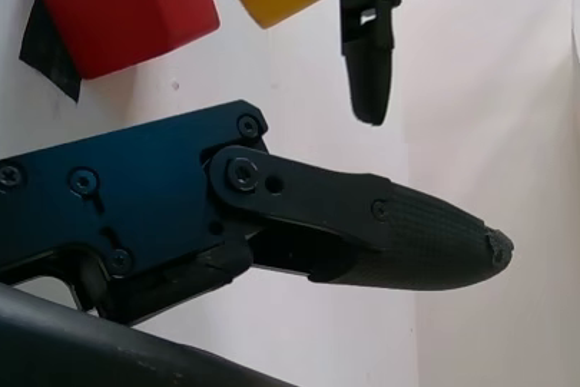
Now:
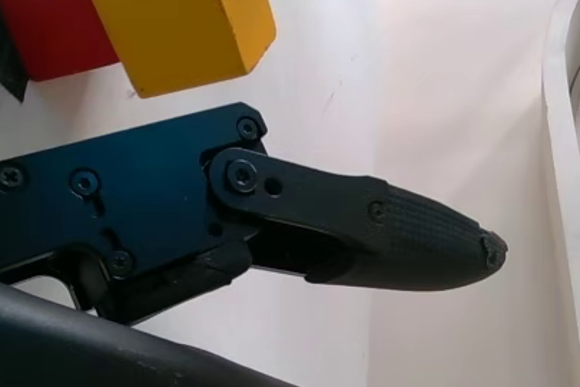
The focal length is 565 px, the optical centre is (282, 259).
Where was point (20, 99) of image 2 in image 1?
[76, 99]
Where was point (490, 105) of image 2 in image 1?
[519, 66]
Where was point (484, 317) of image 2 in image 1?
[528, 283]
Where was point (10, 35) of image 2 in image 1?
[59, 35]
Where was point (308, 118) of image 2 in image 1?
[340, 94]
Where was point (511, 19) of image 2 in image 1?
out of view
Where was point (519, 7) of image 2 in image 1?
out of view
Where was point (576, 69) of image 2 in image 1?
out of view
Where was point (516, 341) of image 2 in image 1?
[563, 306]
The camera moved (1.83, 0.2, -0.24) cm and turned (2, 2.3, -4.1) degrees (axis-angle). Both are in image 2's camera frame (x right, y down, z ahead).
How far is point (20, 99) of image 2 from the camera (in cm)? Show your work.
Match in image 1: (76, 99)
Lens distortion: small
Corrected for the turn = (76, 99) rotated by (-2, -2.3, 4.1) degrees = (64, 103)
Parallax in x = 64 − 20 = 44 px
Pixels from centre = 64 − 282 = -218 px
Depth = (focal length × move right − pixels from centre × move ahead) ÷ parallax = (565 × 1.83 − (-218) × (-0.24)) ÷ 44 = (1033.95 − 52.32) ÷ 44 = 981.63 ÷ 44 = 22.3 cm
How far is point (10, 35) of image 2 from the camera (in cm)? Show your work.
Match in image 1: (59, 35)
Lens distortion: small
Corrected for the turn = (59, 35) rotated by (-2, -2.3, 4.1) degrees = (52, 38)
Parallax in x = 52 − 10 = 42 px
Pixels from centre = 52 − 282 = -230 px
Depth = (focal length × move right − pixels from centre × move ahead) ÷ parallax = (565 × 1.83 − (-230) × (-0.24)) ÷ 42 = (1033.95 − 55.2) ÷ 42 = 978.75 ÷ 42 = 23.3 cm
